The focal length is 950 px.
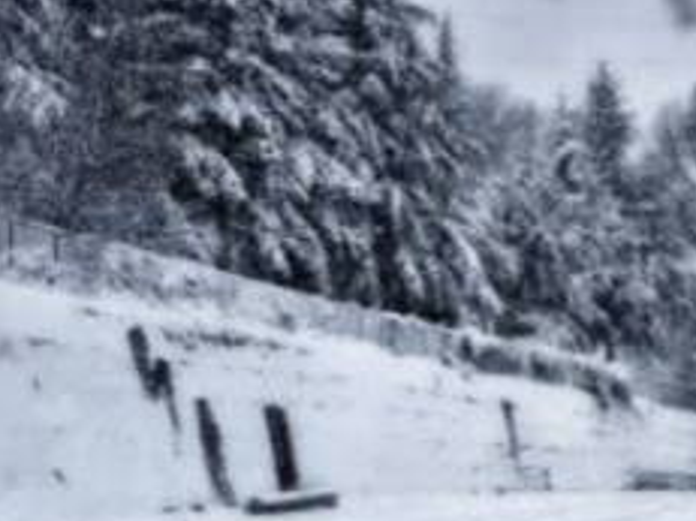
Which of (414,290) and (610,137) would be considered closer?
(414,290)

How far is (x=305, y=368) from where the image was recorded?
558 inches

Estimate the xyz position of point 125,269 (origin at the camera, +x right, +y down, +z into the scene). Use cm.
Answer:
(-268, 16, 1305)

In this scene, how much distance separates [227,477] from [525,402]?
389 inches

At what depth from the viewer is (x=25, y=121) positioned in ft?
53.4

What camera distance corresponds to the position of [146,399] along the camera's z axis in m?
10.9

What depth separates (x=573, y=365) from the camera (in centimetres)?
2295

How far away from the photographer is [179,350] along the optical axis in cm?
1187

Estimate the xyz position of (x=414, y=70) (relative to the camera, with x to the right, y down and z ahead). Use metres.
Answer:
(1.89, -4.97, 25.90)

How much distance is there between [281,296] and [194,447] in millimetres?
4583

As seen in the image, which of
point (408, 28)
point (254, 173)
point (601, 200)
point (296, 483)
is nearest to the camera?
point (296, 483)

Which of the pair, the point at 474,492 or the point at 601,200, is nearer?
the point at 474,492

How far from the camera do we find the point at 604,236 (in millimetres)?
32554

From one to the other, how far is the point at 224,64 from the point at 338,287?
18.1ft

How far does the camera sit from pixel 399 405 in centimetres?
1594

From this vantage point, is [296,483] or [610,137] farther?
[610,137]

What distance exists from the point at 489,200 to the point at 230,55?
1140 centimetres

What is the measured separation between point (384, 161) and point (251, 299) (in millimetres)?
10529

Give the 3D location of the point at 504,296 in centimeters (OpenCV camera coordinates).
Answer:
(496, 114, 2970)

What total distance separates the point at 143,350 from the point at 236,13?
11891 mm

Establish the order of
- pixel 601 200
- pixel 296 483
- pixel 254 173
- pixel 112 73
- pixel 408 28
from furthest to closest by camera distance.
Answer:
pixel 601 200
pixel 408 28
pixel 254 173
pixel 112 73
pixel 296 483

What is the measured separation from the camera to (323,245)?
2239cm

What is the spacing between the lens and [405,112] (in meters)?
25.6
